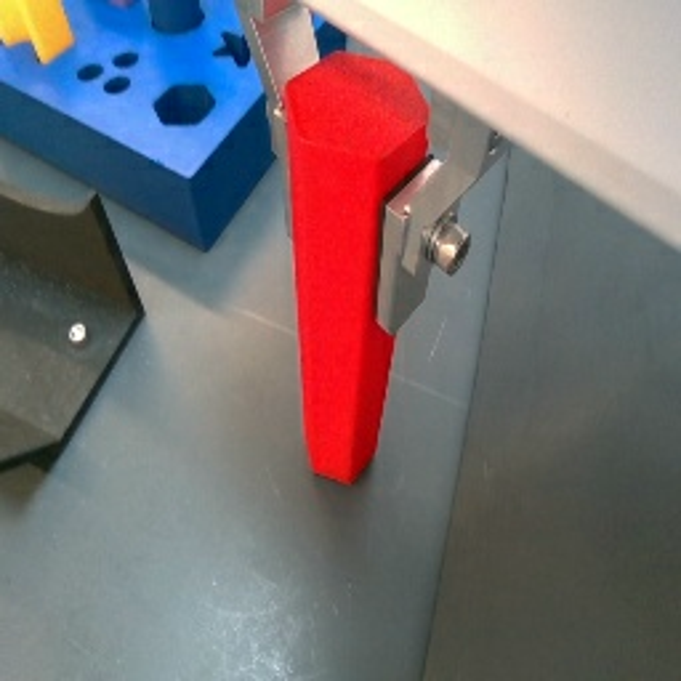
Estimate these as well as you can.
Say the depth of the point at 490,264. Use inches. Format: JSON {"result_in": 11.7}
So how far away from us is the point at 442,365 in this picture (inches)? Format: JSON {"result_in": 10.2}
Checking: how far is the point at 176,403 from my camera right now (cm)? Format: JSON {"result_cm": 24.2}
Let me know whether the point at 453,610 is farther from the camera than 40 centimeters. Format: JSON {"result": false}
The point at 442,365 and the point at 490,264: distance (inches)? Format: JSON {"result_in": 3.1}
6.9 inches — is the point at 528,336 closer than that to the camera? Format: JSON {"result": false}
